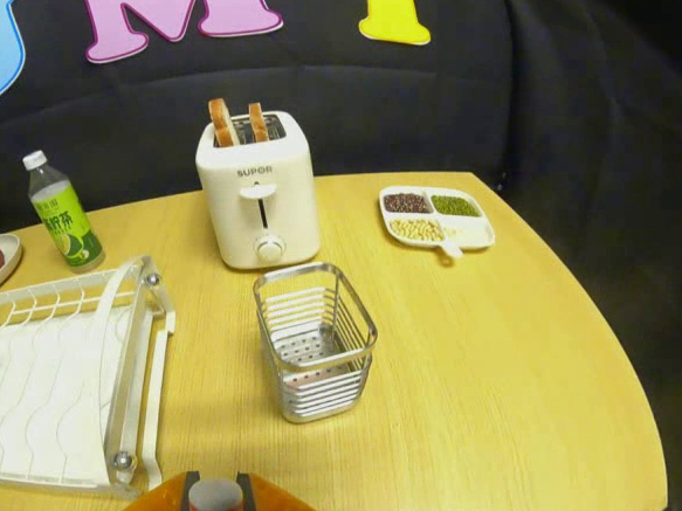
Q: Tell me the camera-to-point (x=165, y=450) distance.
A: around 248 mm
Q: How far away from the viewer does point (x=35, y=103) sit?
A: around 493 mm
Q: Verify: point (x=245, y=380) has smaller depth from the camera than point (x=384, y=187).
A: yes
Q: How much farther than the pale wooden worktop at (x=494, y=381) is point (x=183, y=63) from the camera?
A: around 245 mm
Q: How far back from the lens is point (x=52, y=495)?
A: around 190 mm
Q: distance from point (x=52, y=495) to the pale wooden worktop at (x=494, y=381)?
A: around 416 mm
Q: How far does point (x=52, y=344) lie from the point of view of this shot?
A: around 327 mm
